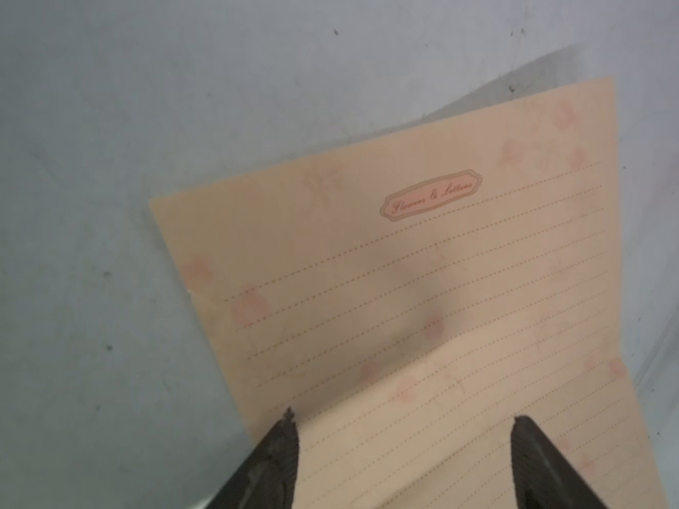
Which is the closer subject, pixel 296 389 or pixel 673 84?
pixel 296 389

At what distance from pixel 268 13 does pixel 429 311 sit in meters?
0.088

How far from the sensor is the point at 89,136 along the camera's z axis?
7.5 centimetres

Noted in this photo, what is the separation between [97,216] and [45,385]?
3.4 cm

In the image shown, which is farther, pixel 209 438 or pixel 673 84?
pixel 673 84

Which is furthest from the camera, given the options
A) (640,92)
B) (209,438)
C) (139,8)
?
(640,92)

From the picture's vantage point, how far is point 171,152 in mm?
80

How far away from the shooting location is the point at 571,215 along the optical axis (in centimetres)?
11.9

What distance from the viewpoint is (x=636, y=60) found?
4.60 inches

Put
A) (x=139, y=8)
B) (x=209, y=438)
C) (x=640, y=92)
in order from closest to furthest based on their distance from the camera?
(x=139, y=8), (x=209, y=438), (x=640, y=92)

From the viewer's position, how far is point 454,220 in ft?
0.343

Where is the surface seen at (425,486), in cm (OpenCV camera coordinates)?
(3.0, 7.5, 12.0)

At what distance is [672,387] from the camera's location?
0.162 meters

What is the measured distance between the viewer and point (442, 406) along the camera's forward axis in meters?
0.117

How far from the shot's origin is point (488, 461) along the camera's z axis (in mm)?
128

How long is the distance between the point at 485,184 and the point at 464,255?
23 mm

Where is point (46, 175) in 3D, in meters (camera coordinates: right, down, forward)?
(-0.056, -0.015, 0.075)

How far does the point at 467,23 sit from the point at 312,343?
9.8 centimetres

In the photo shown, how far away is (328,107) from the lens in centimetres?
8.7

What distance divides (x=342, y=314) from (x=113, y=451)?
0.193 feet

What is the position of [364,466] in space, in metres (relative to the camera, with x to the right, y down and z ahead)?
(0.009, 0.062, 0.111)

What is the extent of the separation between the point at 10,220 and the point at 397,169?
0.084 metres
